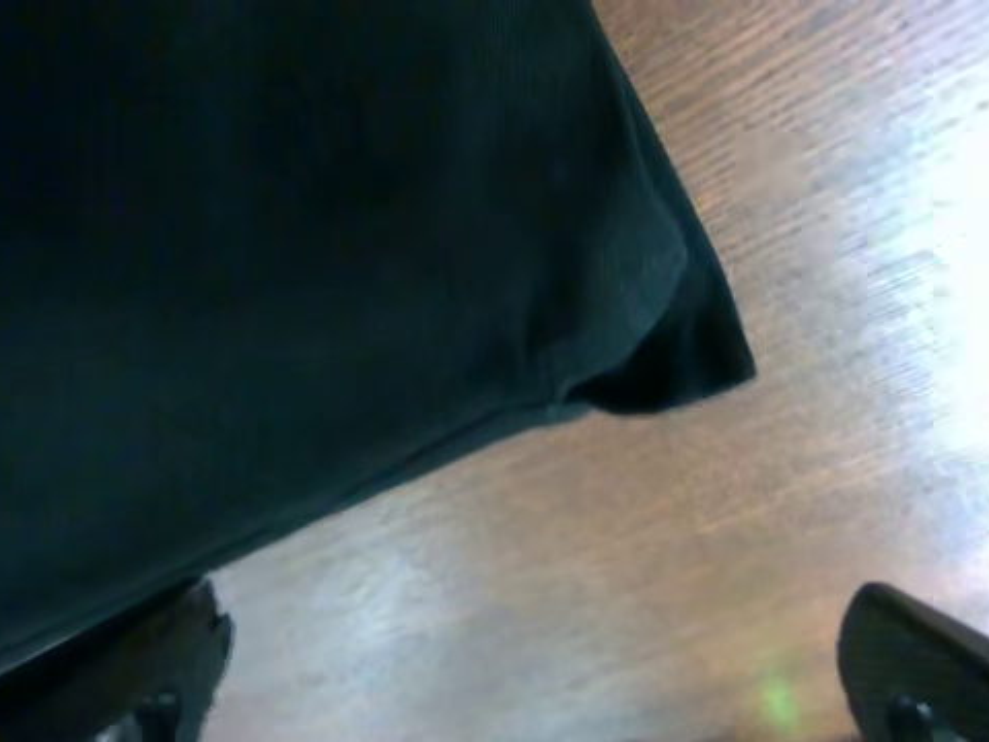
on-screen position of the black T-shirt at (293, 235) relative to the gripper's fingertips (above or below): above
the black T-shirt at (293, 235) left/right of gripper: left
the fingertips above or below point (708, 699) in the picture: above
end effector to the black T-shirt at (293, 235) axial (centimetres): 8.1
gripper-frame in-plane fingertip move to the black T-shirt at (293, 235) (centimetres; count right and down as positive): -5.5, -3.5
